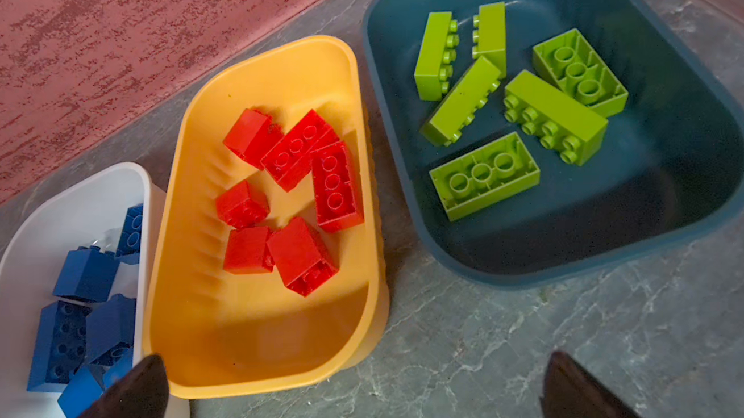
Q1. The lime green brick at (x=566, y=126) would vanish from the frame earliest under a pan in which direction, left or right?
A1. left

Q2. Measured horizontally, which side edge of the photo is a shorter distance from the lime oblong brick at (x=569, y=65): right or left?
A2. right

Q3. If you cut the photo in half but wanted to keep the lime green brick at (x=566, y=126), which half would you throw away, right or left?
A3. left

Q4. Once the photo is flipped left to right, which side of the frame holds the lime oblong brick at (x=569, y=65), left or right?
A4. left

